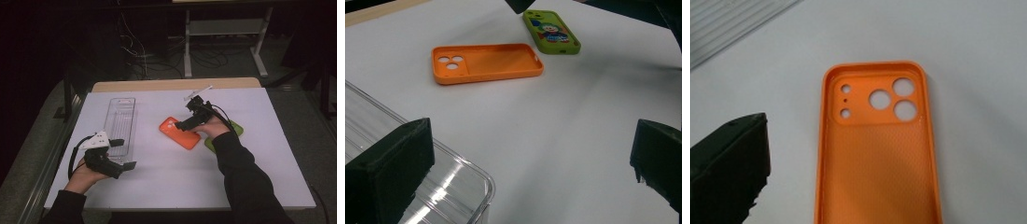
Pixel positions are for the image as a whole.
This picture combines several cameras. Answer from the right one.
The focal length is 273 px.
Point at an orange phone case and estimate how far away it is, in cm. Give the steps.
Pixel: (880, 159)
Opposite edges: (819, 157), (935, 157)
Apparent size = 935 - 819 = 116 px
True size ≈ 7.9 cm
Depth = focal length * true size / apparent size = 273 * 7.9 / 116 = 18.6 cm
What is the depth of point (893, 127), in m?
0.198
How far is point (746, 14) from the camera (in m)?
0.262
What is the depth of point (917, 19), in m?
0.243
